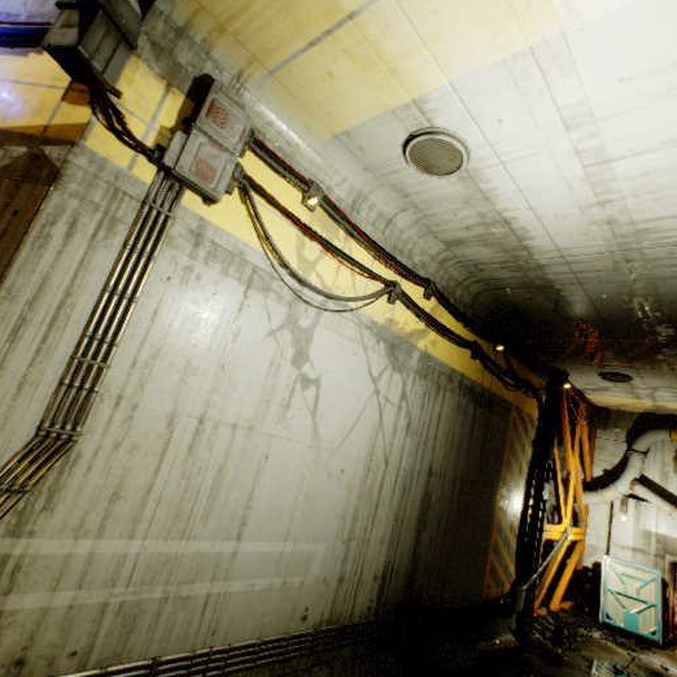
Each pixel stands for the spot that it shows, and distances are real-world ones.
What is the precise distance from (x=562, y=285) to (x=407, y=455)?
4.23 meters

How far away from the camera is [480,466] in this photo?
30.0 feet

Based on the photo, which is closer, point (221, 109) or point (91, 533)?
point (91, 533)

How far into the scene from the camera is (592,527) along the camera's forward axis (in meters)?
14.8

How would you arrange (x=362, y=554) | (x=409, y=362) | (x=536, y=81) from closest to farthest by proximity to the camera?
(x=536, y=81) < (x=362, y=554) < (x=409, y=362)

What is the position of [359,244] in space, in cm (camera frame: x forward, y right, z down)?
(628, 34, -145)

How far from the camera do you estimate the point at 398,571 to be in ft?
23.6

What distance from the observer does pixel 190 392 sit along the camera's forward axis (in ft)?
15.1

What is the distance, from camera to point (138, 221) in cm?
416

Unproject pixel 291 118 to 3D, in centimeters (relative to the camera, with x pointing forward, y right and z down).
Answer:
(518, -58, -278)

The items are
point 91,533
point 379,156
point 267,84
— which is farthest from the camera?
point 379,156

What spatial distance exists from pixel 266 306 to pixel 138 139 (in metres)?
2.17

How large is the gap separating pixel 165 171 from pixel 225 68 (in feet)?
4.73

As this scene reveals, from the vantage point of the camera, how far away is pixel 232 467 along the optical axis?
4.99 meters

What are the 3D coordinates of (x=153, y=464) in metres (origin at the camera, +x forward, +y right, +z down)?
(4.38, -1.85, 1.27)

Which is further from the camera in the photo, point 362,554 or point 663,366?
point 663,366

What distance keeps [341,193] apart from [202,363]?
315cm

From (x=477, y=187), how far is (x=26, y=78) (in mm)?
5145

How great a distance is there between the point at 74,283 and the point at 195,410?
5.58ft

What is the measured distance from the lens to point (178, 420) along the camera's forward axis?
453 cm

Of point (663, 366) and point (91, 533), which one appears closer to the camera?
point (91, 533)

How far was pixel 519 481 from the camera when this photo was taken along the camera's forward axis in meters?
10.6

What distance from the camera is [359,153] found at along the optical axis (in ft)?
18.2
